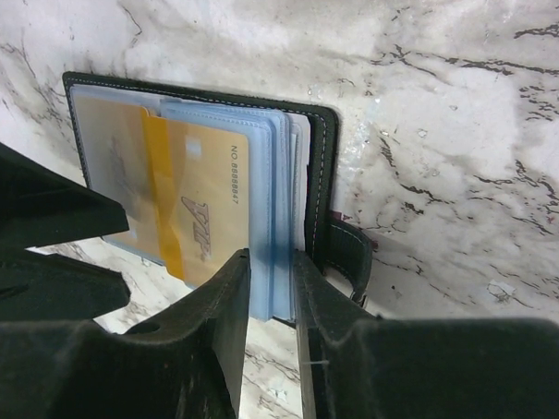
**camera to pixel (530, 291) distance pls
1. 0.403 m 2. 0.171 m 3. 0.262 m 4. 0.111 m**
4.

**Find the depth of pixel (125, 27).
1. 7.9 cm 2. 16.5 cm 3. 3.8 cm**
2.

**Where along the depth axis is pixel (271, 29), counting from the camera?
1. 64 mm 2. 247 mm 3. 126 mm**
3.

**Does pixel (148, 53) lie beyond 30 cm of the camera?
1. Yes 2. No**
2.

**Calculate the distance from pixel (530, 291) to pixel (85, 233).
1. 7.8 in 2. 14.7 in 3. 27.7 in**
1.

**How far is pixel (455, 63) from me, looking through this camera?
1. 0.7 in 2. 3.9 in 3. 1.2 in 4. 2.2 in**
2.

